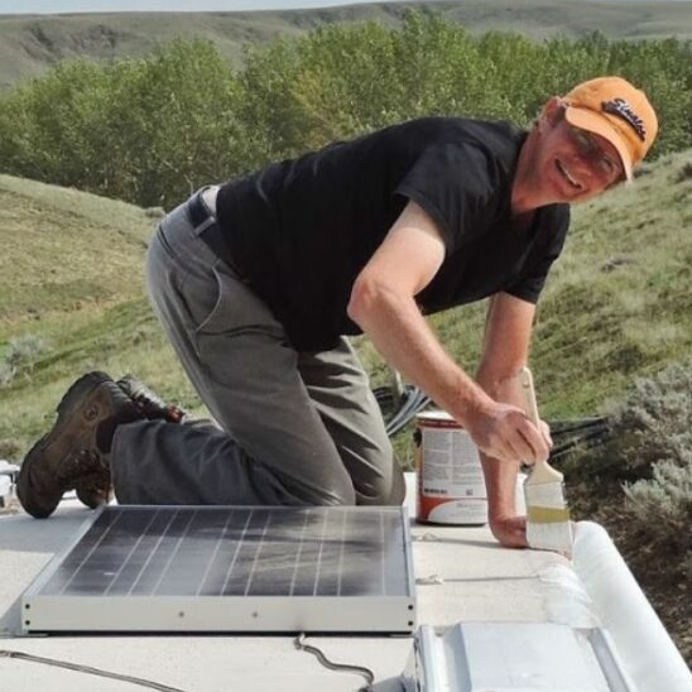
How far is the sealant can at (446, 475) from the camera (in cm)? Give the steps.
Opposite edges: (441, 410), (444, 526)
Actual size ≈ 30.7 cm
Size in pixels = √((444 − 441)² + (526 − 410)²) = 116 px
Focal length ≈ 1840 px
Depth = focal length × actual size / size in pixels = 1840 × 30.7 / 116 = 487.0 cm
